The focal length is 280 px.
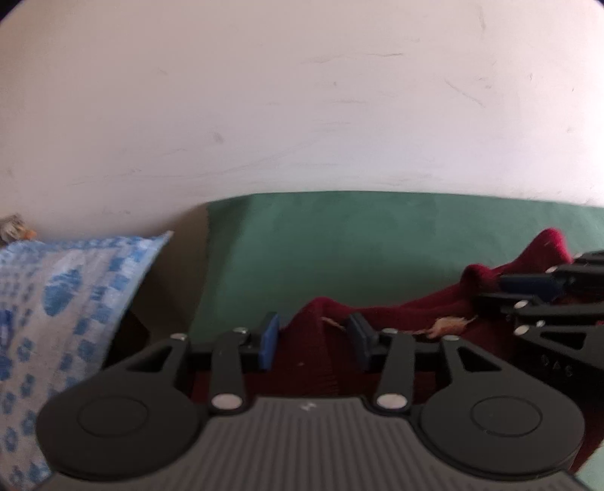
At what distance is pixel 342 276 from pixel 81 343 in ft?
0.860

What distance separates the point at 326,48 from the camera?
227 millimetres

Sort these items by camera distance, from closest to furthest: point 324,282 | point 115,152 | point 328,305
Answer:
point 328,305 < point 324,282 < point 115,152

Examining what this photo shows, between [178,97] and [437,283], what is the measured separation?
0.329 metres

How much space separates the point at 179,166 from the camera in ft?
1.032

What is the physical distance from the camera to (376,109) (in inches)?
10.72

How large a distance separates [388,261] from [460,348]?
167 millimetres

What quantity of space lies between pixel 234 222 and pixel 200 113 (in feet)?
0.436

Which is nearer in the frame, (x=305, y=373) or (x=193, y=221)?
(x=305, y=373)

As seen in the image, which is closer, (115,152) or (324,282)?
(324,282)

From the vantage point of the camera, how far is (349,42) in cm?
22.3

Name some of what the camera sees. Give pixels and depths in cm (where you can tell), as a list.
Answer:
- red garment [313, 317]: 13.2 cm
- scuffed pale wall [302, 113]: 27.7 cm
- blue-and-white patterned cloth [68, 295]

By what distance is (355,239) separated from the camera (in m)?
0.270

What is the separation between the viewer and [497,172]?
31.4 cm

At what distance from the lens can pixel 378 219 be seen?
0.953ft

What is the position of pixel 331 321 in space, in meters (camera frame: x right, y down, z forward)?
(0.010, 0.035, 0.137)

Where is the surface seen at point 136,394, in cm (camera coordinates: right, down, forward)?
(-4.5, 3.7, 5.5)

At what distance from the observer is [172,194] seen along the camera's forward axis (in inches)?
13.42
